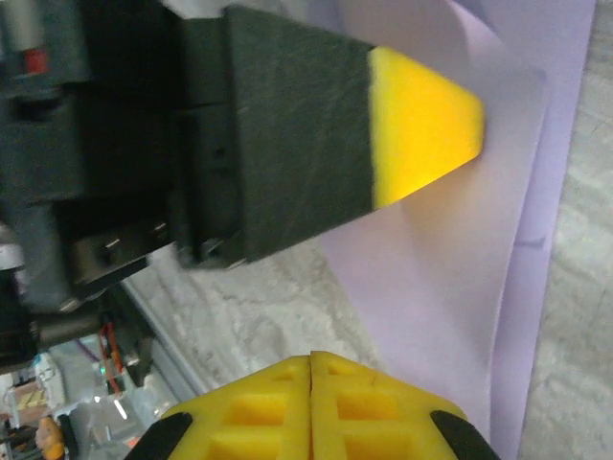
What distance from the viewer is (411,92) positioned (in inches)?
3.26

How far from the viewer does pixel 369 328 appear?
0.481 feet

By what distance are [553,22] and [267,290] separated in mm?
152

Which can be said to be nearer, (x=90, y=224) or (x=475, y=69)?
(x=90, y=224)

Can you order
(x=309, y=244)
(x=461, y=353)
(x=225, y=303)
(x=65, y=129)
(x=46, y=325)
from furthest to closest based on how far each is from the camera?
1. (x=46, y=325)
2. (x=225, y=303)
3. (x=309, y=244)
4. (x=461, y=353)
5. (x=65, y=129)

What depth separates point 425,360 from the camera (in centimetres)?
13.0

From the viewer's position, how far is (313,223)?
0.286ft

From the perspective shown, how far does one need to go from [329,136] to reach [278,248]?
29 mm

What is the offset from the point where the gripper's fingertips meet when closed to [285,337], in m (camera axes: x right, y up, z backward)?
(-0.012, -0.018, -0.092)

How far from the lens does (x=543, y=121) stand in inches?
3.76

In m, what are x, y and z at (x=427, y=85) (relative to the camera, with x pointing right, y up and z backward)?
(0.027, 0.033, -0.085)

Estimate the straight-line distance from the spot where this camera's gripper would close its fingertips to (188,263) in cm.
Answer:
4.3

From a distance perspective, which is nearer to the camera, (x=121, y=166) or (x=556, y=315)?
(x=121, y=166)

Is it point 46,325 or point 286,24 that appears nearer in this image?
point 286,24

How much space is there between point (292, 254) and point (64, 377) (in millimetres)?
652

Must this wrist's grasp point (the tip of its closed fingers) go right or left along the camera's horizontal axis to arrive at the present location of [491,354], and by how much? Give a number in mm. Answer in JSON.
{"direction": "right", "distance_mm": 55}

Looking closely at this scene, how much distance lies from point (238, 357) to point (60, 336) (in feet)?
0.712

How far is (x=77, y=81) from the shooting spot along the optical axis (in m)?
0.065

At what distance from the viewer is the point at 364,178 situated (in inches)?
3.30

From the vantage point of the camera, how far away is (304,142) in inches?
3.30

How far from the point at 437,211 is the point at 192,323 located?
196 mm

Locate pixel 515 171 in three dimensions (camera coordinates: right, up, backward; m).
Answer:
(0.057, 0.016, -0.102)

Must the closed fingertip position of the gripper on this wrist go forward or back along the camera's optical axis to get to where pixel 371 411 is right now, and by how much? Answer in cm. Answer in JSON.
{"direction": "back", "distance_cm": 2.1}

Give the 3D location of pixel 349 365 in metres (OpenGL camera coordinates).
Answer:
(0.009, -0.030, -0.082)

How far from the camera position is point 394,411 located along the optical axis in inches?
2.67

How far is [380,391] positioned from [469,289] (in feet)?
0.193

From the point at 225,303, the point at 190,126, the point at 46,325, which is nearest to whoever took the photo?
the point at 190,126
